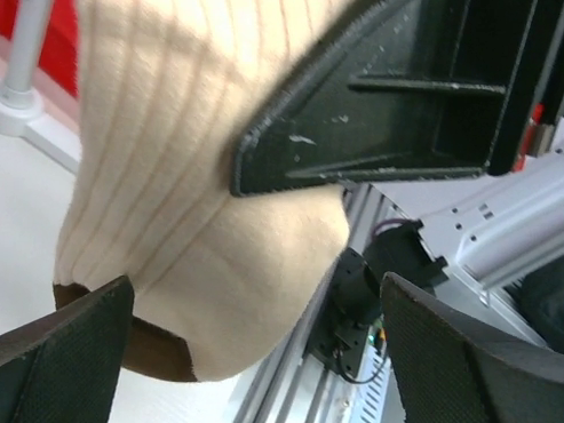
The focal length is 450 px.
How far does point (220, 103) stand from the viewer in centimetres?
9.5

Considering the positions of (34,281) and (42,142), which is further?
(42,142)

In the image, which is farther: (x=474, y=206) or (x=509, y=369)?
(x=474, y=206)

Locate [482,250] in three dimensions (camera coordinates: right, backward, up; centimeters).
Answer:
(21.0, -47.8, -4.2)

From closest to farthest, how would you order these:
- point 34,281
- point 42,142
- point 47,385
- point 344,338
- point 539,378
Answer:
point 539,378
point 47,385
point 34,281
point 42,142
point 344,338

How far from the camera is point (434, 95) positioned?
0.412 ft

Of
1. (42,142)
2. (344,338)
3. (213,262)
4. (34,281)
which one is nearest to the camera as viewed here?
(213,262)

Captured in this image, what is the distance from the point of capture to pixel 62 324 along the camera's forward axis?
9.8cm

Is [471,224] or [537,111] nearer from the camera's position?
[537,111]

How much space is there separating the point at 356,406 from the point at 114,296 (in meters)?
0.435

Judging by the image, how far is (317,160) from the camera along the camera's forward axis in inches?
4.19

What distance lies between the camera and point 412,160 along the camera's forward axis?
0.414ft

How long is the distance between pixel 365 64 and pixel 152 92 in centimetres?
4.9

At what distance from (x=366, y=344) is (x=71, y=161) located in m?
0.410

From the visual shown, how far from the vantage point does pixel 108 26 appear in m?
0.088

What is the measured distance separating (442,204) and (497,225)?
1.169 ft

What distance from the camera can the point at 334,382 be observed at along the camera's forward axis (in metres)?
0.499

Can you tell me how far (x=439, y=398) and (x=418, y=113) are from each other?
0.240 feet

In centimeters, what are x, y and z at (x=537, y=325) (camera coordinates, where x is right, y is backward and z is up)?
(50.1, -89.3, -22.4)

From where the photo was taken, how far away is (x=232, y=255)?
0.371 feet

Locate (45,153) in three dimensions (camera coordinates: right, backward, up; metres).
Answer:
(-0.249, -0.458, 0.061)

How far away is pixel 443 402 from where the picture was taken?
9.8 centimetres

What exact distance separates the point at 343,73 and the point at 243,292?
61 mm
